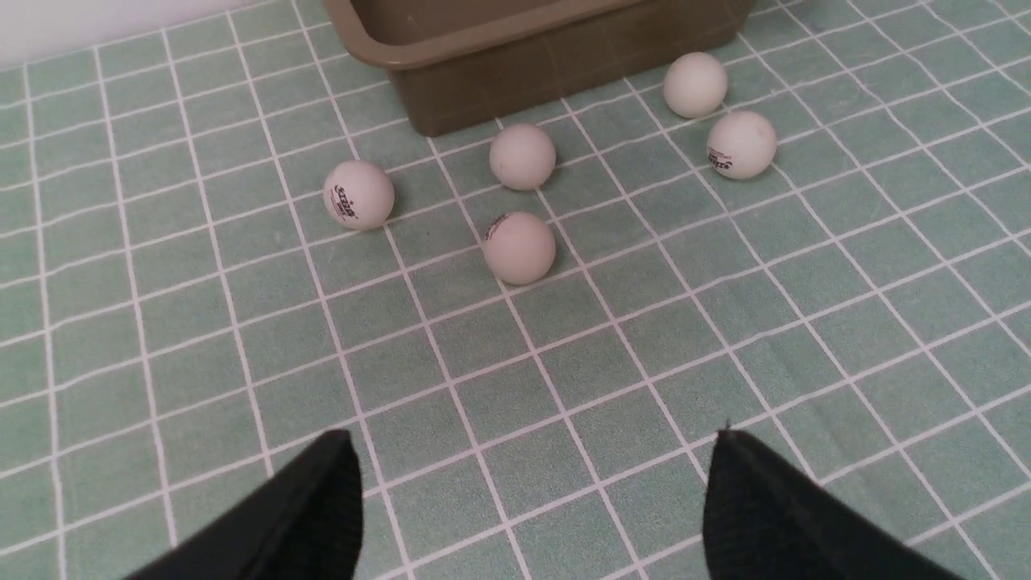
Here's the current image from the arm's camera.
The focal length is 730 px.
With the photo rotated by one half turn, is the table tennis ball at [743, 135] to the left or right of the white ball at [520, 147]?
left
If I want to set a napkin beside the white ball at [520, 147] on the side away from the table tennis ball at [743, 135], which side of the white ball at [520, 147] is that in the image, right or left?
left
